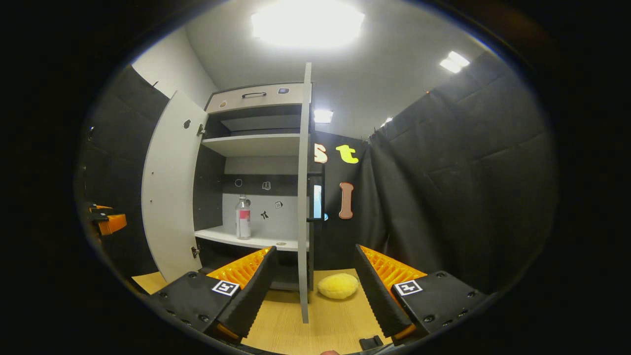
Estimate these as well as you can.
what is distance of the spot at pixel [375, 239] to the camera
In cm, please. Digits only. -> 106.3
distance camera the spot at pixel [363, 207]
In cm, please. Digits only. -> 114.5
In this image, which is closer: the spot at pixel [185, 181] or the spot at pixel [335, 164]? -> spot at pixel [185, 181]
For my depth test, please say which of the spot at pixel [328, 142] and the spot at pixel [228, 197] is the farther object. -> spot at pixel [328, 142]
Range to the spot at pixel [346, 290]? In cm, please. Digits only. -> 50.2
